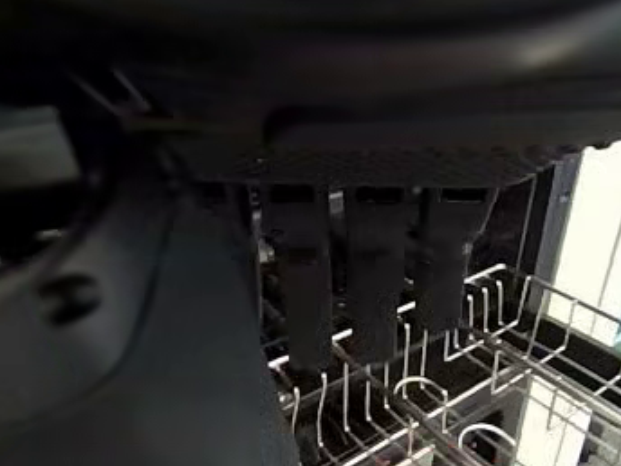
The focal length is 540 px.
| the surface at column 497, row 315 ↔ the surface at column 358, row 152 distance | 47.7 cm |
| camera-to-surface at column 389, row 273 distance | 13.1 cm |
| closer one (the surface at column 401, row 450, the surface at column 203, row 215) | The surface at column 203, row 215 |
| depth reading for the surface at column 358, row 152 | 7.4 cm |
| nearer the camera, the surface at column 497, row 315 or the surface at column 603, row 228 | The surface at column 497, row 315 |
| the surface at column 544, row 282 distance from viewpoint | 50.7 cm |
